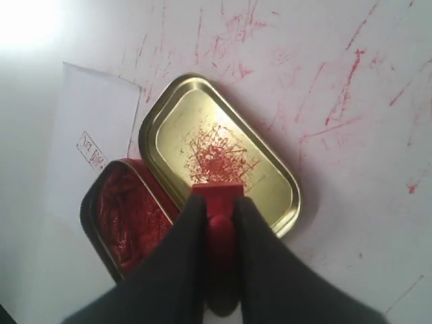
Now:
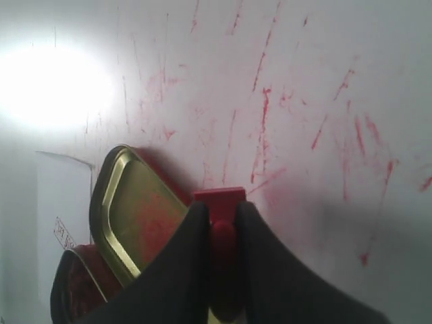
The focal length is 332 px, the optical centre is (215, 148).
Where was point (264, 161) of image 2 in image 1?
[342, 109]
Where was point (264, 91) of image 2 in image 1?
[358, 52]
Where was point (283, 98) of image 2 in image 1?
[373, 61]
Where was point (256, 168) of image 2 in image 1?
[332, 113]
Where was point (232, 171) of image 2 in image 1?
[308, 113]
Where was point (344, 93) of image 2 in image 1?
[428, 67]
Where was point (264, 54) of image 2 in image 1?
[365, 21]
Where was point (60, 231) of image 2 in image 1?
[86, 146]
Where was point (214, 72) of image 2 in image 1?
[309, 26]
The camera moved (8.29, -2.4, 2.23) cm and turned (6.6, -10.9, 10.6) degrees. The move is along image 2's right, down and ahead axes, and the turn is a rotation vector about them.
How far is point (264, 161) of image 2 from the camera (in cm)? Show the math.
Match in image 1: (342, 109)
Lens distortion: small
With the camera's turn undone = (342, 109) rotated by (-6.6, 10.9, -10.6) degrees = (412, 115)
Disparity in x = 412 − 264 = 148 px
Pixels from centre = 412 − 215 = 197 px
Depth = (focal length × move right − pixels from centre × move ahead) / disparity = (332 × 8.29 − 197 × 2.23) / 148 = (2752.28 − 439.31) / 148 = 2312.97 / 148 = 15.6 cm
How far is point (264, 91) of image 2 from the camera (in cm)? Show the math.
Match in image 1: (358, 52)
Lens distortion: small
With the camera's turn undone = (358, 52) rotated by (-6.6, 10.9, -10.6) degrees = (415, 53)
Disparity in x = 415 − 264 = 151 px
Pixels from centre = 415 − 215 = 200 px
Depth = (focal length × move right − pixels from centre × move ahead) / disparity = (332 × 8.29 − 200 × 2.23) / 151 = (2752.28 − 446) / 151 = 2306.28 / 151 = 15.3 cm
